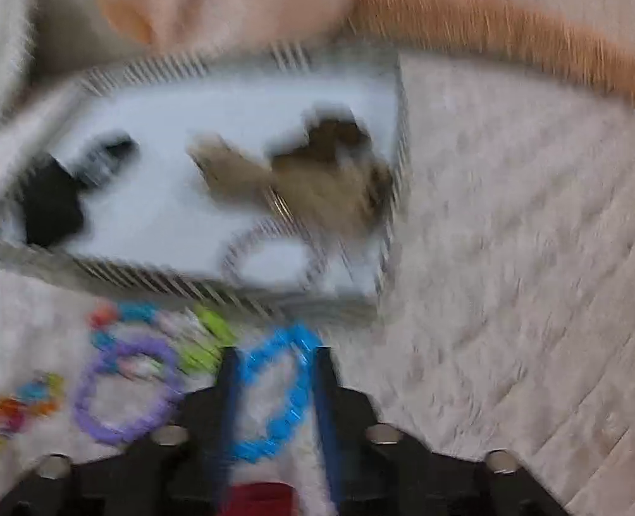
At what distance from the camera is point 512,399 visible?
0.165 metres

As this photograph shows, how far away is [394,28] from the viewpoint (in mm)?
321

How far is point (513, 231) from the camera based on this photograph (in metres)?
0.218

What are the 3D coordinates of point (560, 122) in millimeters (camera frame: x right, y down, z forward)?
(211, -113, 272)

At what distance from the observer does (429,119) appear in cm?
28.2

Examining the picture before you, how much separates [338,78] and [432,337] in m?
0.234

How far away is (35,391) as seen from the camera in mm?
183

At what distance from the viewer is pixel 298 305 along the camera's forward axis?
0.609 feet

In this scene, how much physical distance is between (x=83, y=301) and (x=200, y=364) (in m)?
0.104

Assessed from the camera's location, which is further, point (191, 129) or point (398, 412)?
point (191, 129)

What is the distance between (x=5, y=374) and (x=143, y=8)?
418 mm

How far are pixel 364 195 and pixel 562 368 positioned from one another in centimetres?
14.1

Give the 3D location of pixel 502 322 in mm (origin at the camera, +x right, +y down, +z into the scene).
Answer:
(98, 33, 188)

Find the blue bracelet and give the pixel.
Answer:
[274, 391]

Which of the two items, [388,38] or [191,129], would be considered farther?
[388,38]

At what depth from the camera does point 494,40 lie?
30.2cm

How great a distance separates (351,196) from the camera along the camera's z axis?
205mm
